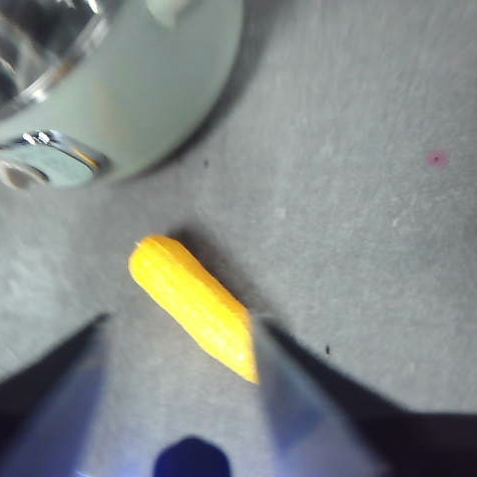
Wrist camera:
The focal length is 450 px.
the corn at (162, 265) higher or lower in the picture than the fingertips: higher
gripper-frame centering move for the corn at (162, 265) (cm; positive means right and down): [-1.8, 6.2]
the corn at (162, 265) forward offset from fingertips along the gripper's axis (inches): 7.3
